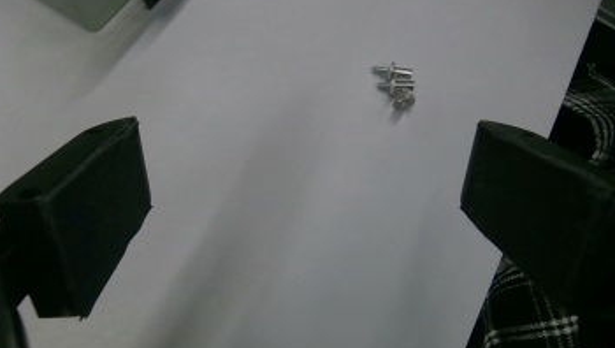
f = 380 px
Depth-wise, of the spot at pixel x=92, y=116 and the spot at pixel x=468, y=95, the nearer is the spot at pixel x=92, y=116.
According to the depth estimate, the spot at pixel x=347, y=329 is 15.4 cm from the camera.
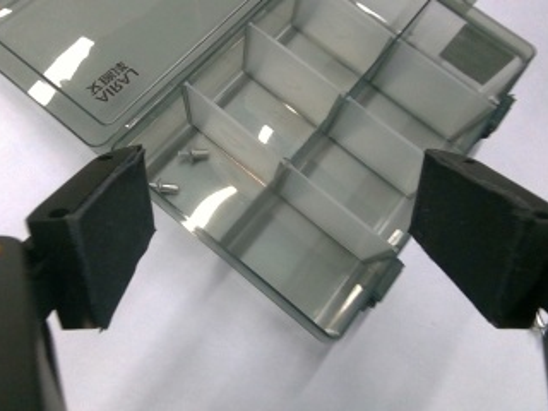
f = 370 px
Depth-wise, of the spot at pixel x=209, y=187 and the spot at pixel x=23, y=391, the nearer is the spot at pixel x=23, y=391.
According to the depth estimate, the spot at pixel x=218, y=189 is 20.7 cm from the camera.
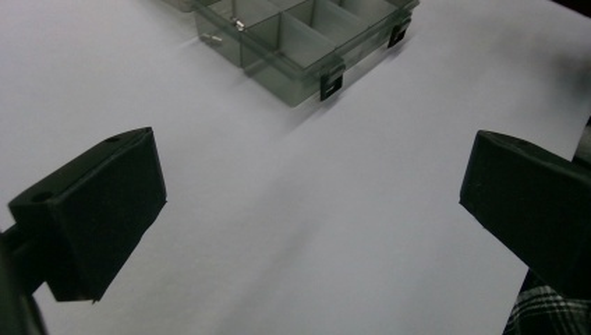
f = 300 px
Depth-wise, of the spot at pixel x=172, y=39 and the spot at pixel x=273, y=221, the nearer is the spot at pixel x=273, y=221.
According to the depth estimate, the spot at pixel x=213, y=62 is 27.5 cm from the camera.
